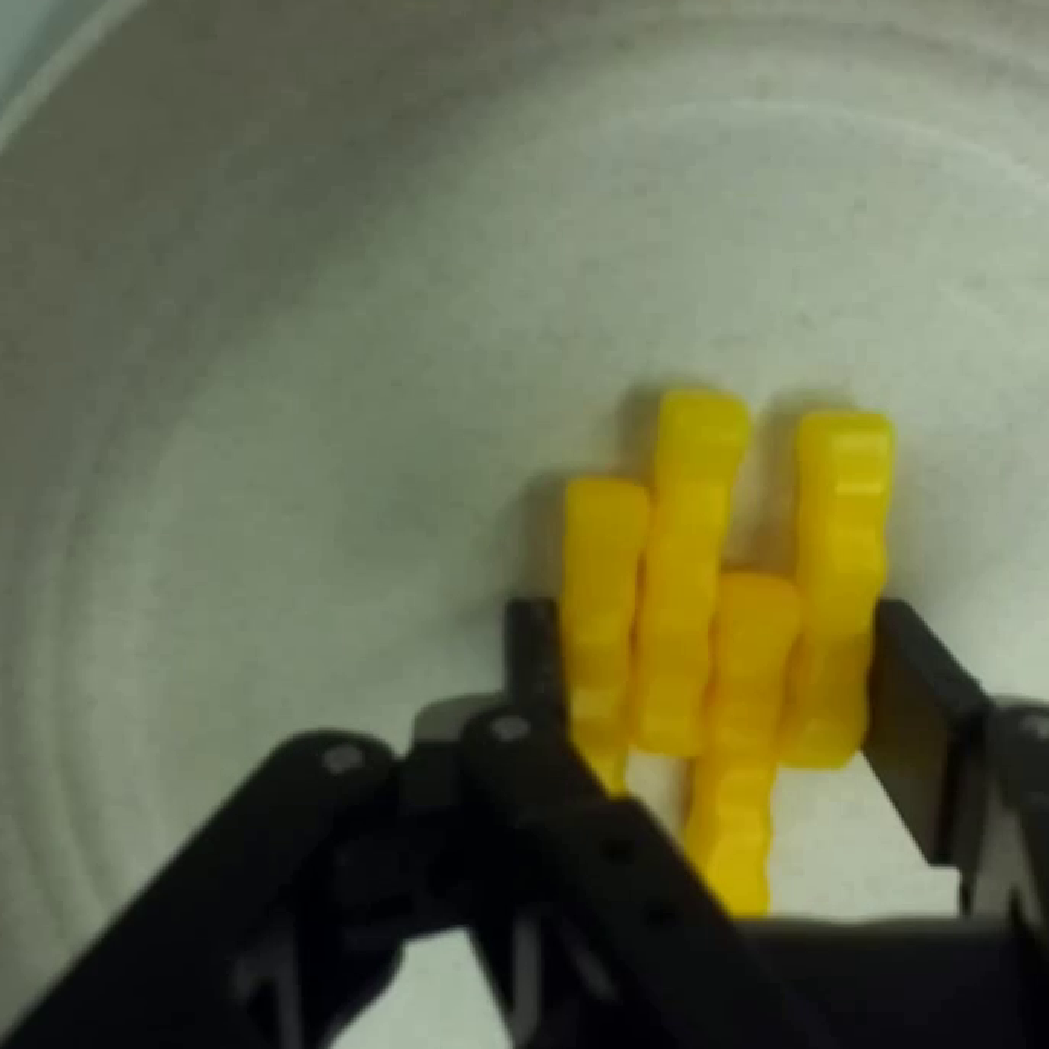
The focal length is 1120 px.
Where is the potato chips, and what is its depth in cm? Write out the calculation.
Pixel: (687, 585)
Edge pixels: (650, 752), (708, 392)
Span in pixels = √((708 - 650)² + (752 - 392)²) = 365 px
Real span ≈ 5.3 cm
Distance = focal length · real span / span in pixels = 1120 · 5.3 / 365 = 16.3 cm
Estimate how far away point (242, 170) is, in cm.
14.5
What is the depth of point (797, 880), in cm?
18.1
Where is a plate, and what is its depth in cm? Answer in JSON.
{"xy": [368, 327], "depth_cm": 16.0}
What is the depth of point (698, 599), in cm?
16.2
